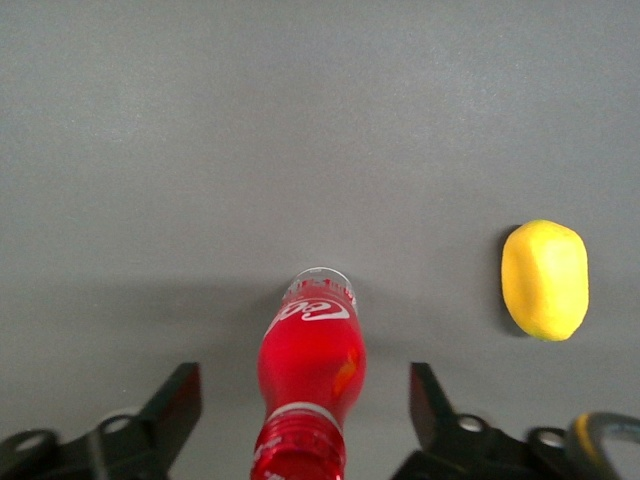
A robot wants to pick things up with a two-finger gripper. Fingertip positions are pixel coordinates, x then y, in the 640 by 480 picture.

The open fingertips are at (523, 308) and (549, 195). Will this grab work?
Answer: No

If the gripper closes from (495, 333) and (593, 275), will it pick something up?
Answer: Yes

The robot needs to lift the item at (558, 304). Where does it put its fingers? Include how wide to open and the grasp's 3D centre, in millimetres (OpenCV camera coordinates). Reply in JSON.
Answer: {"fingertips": [[477, 282], [594, 276]], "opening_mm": 86, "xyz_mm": [154, 28, 278]}

